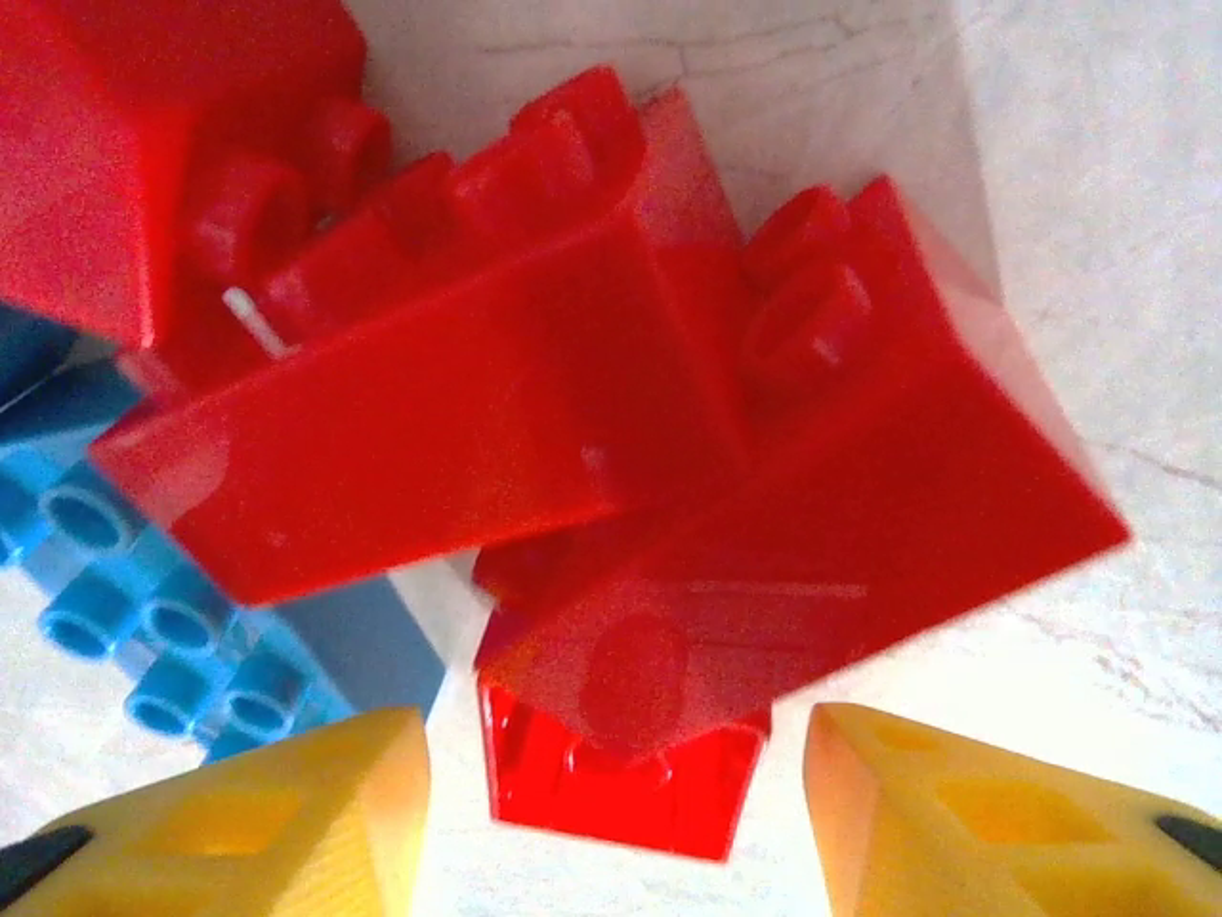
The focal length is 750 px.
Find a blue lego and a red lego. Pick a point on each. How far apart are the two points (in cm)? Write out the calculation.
Blue lego: at (226, 677), depth ≈ 9.7 cm
Red lego: at (673, 801), depth ≈ 9.1 cm
Gap across the image ≈ 5.9 cm
Depth gap = 9.7 - 9.1 = 0.6 cm
Total distance = √(gap across the image² + depth gap²) = √(5.9² + 0.6²) = 5.9 cm
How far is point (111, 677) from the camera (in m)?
0.14
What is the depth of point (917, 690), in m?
0.10
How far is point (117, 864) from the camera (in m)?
0.06
